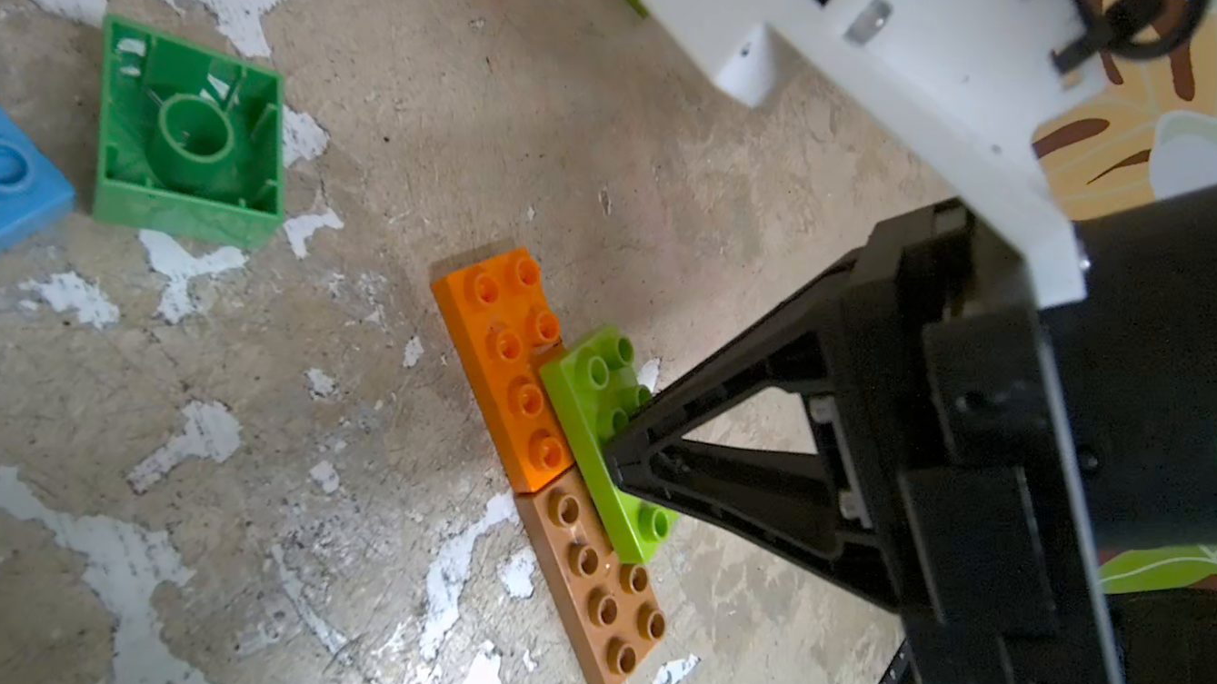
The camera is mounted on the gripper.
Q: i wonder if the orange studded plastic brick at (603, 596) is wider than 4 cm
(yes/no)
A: No
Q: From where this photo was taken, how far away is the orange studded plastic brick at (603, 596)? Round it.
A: Roughly 19 cm
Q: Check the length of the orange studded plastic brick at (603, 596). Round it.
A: Roughly 6 cm
